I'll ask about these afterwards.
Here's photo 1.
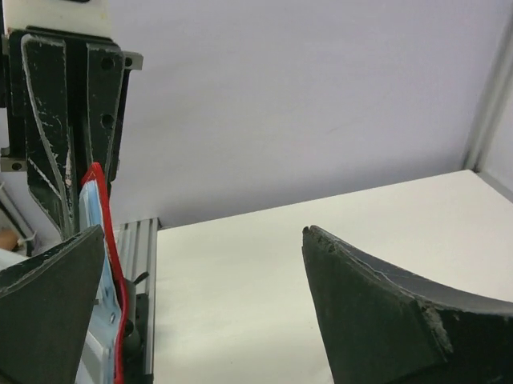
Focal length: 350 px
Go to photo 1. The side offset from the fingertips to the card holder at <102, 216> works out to 0.048 m left.
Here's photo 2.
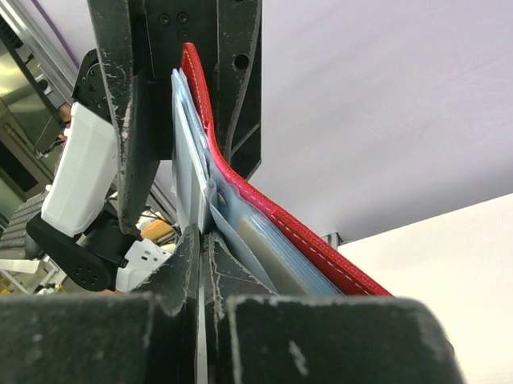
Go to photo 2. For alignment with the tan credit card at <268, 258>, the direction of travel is right.
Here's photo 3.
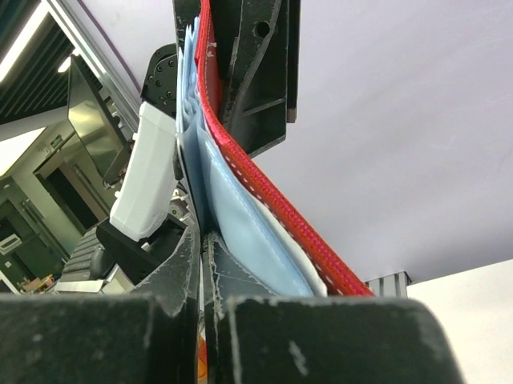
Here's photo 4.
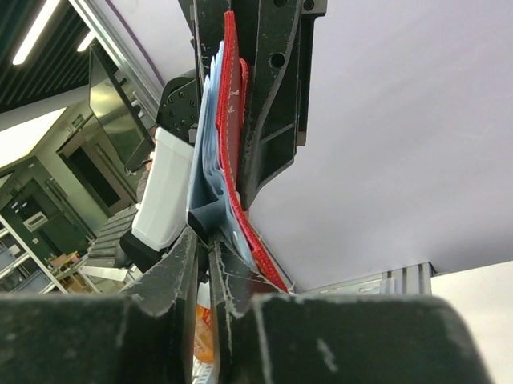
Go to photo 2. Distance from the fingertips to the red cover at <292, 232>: 0.052 m.
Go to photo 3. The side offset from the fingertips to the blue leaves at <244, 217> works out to 0.015 m right.
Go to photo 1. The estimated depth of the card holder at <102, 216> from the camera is 0.165 m.
